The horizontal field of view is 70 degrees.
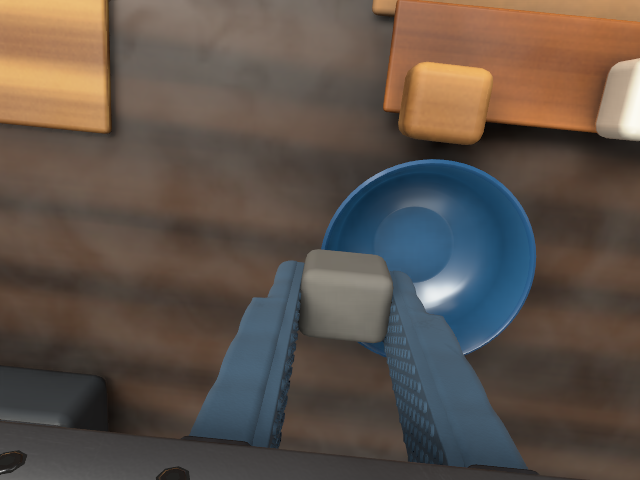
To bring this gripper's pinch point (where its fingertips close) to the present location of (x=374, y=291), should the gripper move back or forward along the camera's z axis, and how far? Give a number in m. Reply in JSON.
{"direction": "back", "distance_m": 0.038}

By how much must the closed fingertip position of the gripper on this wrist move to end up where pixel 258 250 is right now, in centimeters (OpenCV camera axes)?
(-4.5, -1.7, 5.5)

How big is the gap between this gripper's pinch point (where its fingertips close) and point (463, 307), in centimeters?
7.8

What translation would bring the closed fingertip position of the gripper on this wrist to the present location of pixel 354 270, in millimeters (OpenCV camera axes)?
(3, -11, -33)

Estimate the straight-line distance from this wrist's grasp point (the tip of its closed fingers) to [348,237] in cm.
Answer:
4.3

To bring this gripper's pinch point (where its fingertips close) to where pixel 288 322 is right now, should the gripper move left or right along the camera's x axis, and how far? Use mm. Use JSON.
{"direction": "left", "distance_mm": 20}

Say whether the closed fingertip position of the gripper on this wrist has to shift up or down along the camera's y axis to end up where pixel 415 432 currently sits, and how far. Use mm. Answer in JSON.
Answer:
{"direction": "down", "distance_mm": 26}

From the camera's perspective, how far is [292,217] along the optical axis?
25.6 cm

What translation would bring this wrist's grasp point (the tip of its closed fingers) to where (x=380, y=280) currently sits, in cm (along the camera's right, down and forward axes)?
(1.2, -0.8, -3.7)

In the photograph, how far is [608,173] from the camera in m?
0.244

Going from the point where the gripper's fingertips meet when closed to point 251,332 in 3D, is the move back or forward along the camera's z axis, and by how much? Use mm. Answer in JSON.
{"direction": "back", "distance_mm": 72}

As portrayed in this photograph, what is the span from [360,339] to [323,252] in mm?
40

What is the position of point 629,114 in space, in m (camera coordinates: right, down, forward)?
(0.130, -0.053, 0.193)

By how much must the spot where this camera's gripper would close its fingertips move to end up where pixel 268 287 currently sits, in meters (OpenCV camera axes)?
(-0.040, 0.005, 0.061)

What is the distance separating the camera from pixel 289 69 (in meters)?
0.236

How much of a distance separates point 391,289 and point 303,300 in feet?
0.109

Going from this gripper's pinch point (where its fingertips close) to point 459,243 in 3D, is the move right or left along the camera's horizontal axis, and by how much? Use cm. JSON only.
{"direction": "right", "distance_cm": 6.5}

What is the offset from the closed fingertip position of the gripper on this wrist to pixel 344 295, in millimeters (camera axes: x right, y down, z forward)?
(-1, -2, -37)

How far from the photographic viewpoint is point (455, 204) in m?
0.239

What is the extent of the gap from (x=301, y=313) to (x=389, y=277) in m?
0.036
